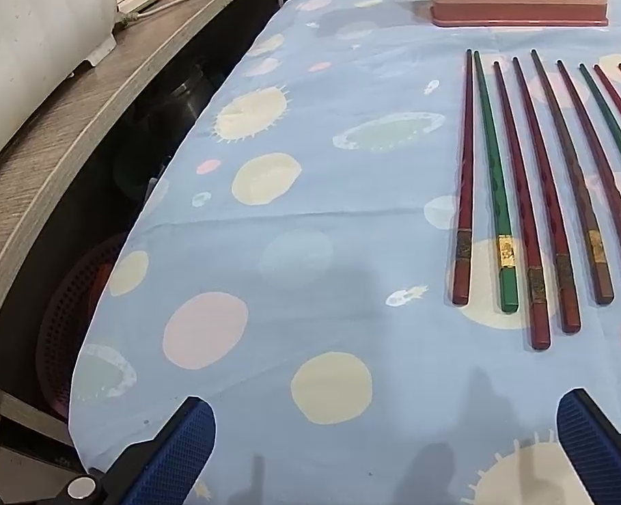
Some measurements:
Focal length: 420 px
**Question:** depth from camera for pixel <193, 55>
**Answer:** 23.8 in

**Question:** Pixel <408, 285> — depth?
**Answer:** 7.6 in

**Question:** Any idea how far pixel <469, 139> is from pixel <193, 55>?
**Answer:** 20.7 in

**Question:** Is pixel <387, 465> in excess of 10 in from the lens? Write 1 for yes and 0 for no.
**Answer:** 0

**Question:** Less than 7.1 in between the lens and pixel <277, 45>? Write 1 for yes and 0 for no.
**Answer:** 0

**Question:** Does the camera see pixel <469, 139> from a shorter distance than pixel <160, 474>? Write 1 for yes and 0 for no.
**Answer:** 0

**Question:** Range to pixel <561, 471>?
**Answer:** 4.8 in

**Question:** How far do you reckon pixel <160, 474> is from pixel <387, 465>?
**Answer:** 3.8 in

